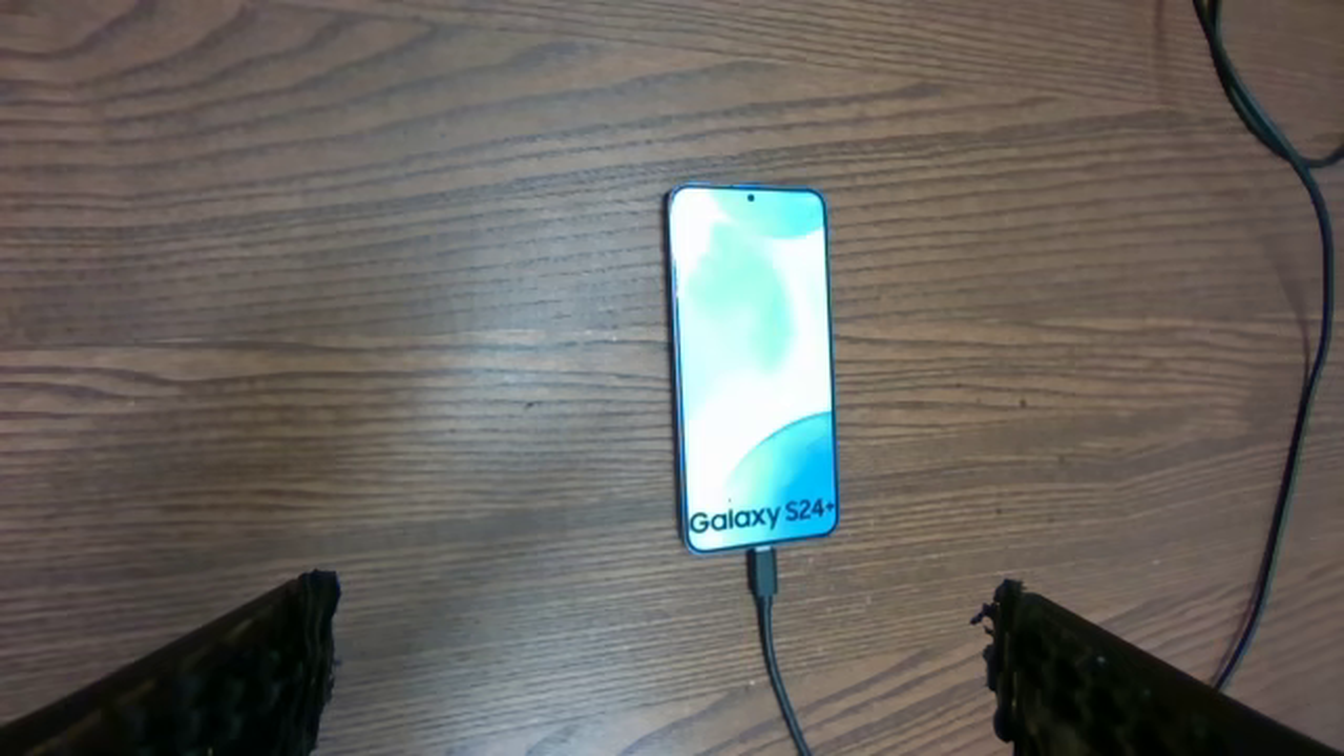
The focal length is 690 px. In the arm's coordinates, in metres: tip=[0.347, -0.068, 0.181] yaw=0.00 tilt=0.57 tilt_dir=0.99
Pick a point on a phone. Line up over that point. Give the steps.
Phone: pixel (748, 290)
Going straight down, the gripper lands at: (515, 468)
Error right in the picture ≈ 0.097 m
Error up in the picture ≈ 0.075 m
Picture right, in the arm's axes = (cos(yaw), sin(yaw)) = (cos(0.00), sin(0.00)) = (1.000, 0.000)
Picture up, in the arm's axes = (-sin(yaw), cos(yaw)) = (0.000, 1.000)
Move = error right * picture right + error up * picture up = 0.097 * (1.000, 0.000) + 0.075 * (0.000, 1.000) = (0.097, 0.075) m
Target = tip + move = (0.347, -0.068) + (0.097, 0.075) = (0.444, 0.007) m
Distance to move = sqrt(0.097^2 + 0.075^2) = 0.123 m
Lined up already (within 0.02 m)? 0.123 >= 0.02, so no
